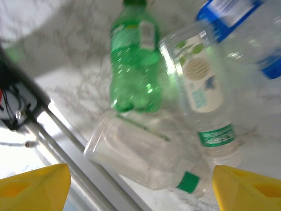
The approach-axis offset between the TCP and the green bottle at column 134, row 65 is 0.12 m.
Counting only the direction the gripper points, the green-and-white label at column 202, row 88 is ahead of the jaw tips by 0.10 m.
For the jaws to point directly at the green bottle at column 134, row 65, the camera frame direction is up.
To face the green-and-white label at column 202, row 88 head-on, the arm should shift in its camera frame up.
